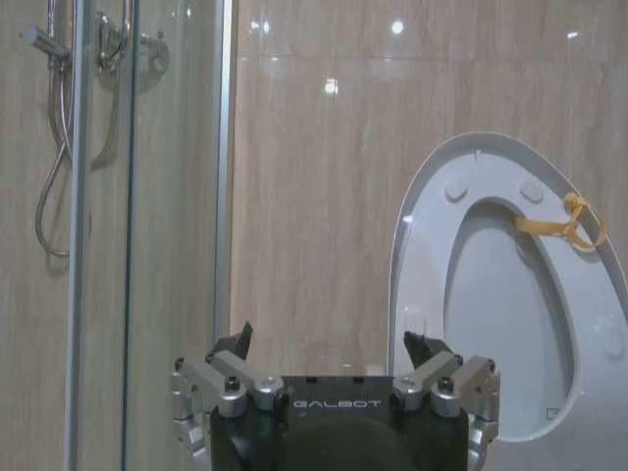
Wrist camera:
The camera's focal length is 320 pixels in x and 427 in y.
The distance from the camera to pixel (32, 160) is 878 mm.
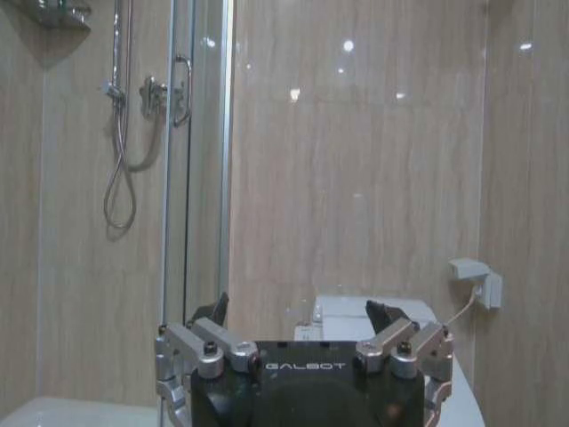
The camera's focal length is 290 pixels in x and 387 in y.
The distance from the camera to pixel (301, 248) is 1183 mm.
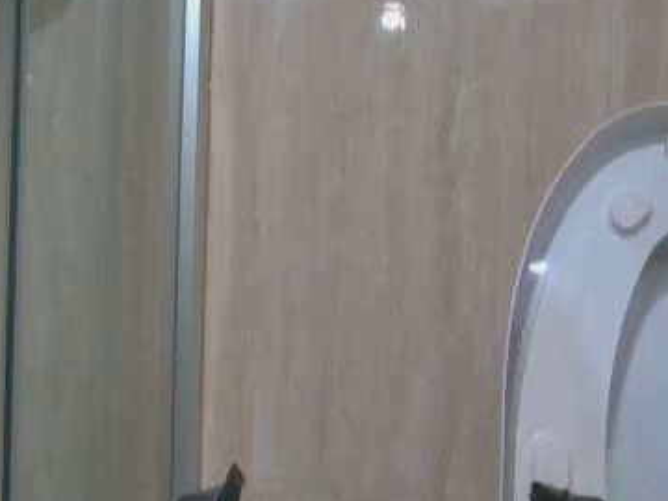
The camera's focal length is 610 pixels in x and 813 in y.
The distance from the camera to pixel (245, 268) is 877 mm.
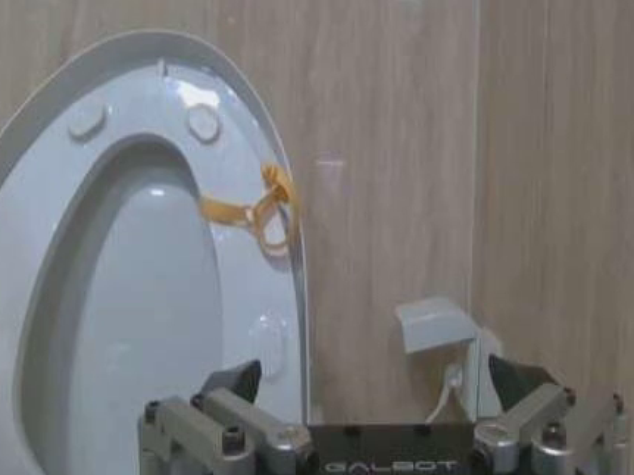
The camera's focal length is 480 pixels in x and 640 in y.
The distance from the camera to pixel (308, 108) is 841 mm.
